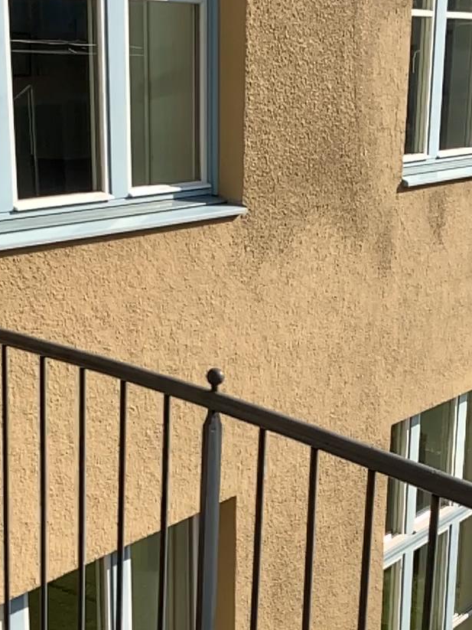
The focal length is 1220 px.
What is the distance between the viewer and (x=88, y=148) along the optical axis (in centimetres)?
461

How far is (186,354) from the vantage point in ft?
15.9

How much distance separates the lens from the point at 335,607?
184 cm

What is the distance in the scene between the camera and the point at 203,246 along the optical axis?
4892mm

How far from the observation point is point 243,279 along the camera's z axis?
194 inches

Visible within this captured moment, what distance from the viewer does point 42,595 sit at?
7.70 ft
